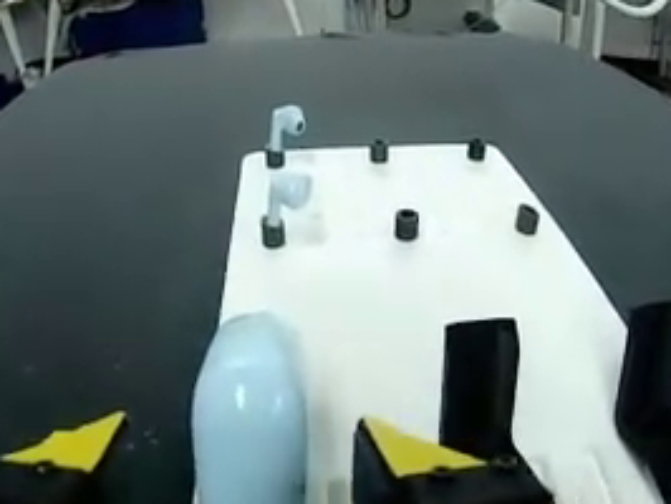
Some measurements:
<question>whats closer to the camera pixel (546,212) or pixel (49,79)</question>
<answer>pixel (546,212)</answer>
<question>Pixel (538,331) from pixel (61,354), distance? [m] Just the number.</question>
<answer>0.186</answer>
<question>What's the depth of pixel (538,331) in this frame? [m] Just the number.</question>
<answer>0.191</answer>
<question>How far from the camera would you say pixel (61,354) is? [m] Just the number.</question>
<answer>0.190</answer>
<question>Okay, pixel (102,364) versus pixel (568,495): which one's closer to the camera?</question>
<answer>pixel (568,495)</answer>
